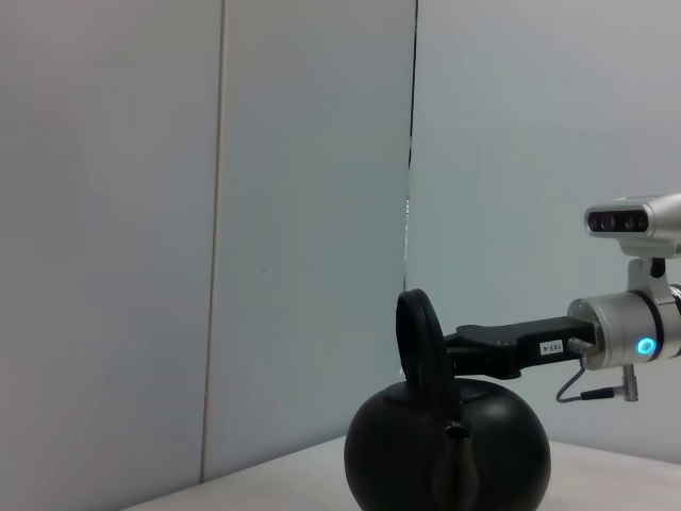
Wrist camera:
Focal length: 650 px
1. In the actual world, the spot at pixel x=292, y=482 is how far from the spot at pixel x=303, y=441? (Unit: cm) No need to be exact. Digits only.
13
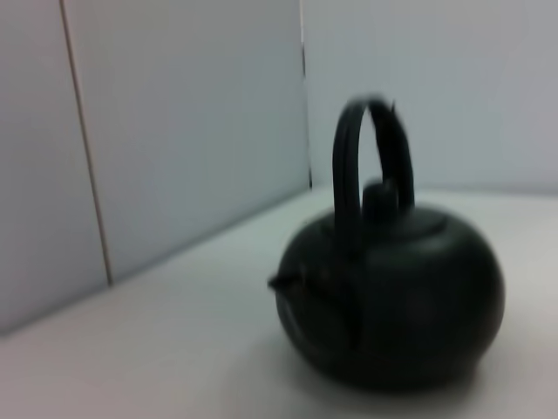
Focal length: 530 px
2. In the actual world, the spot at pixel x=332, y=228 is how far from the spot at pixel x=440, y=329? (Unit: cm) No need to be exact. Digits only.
7
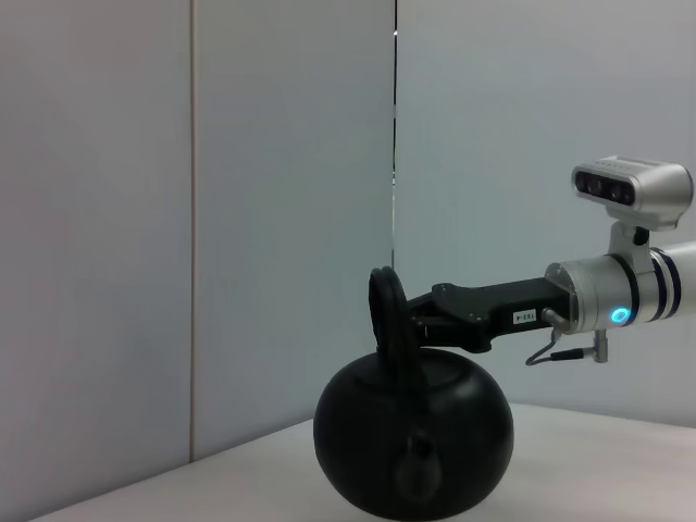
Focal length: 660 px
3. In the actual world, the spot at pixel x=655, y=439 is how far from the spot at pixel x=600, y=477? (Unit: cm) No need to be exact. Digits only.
16
